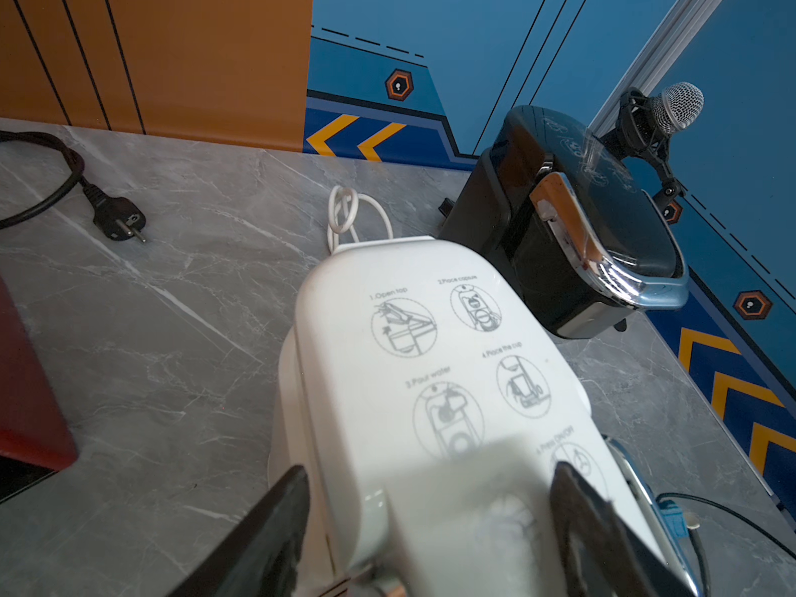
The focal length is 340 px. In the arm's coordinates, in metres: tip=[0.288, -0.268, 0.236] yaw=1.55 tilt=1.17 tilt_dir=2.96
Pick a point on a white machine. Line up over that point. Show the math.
White machine: pixel (433, 403)
Going straight down, the gripper lands at: (431, 481)
Error right in the image ≈ -0.001 m
Error up in the image ≈ 0.019 m
Image right, in the arm's axes = (cos(yaw), sin(yaw)) = (cos(1.55), sin(1.55)) = (0.021, 1.000)
Image up, in the arm's axes = (-sin(yaw), cos(yaw)) = (-1.000, 0.021)
Move = error right × image right + error up × image up = -0.001 × (0.021, 1.000) + 0.019 × (-1.000, 0.021) = (-0.019, -0.001) m
Target = tip + move = (0.288, -0.268) + (-0.019, -0.001) = (0.269, -0.269) m
Length of the move = √((-0.019)² + (-0.001)²) = 0.019 m
Lined up before moving (within 0.02 m)? 0.019 < 0.02, so yes
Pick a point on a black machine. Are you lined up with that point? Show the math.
Black machine: pixel (554, 211)
Going straight down, the gripper lands at: (431, 481)
Error right in the image ≈ 0.098 m
Error up in the image ≈ 0.168 m
Image right, in the arm's axes = (cos(yaw), sin(yaw)) = (cos(1.55), sin(1.55)) = (0.021, 1.000)
Image up, in the arm's axes = (-sin(yaw), cos(yaw)) = (-1.000, 0.021)
Move = error right × image right + error up × image up = 0.098 × (0.021, 1.000) + 0.168 × (-1.000, 0.021) = (-0.166, 0.102) m
Target = tip + move = (0.288, -0.268) + (-0.166, 0.102) = (0.122, -0.166) m
Length of the move = √((-0.166)² + 0.102²) = 0.195 m
Lined up (within 0.02 m)? 0.195 ≥ 0.02, so no
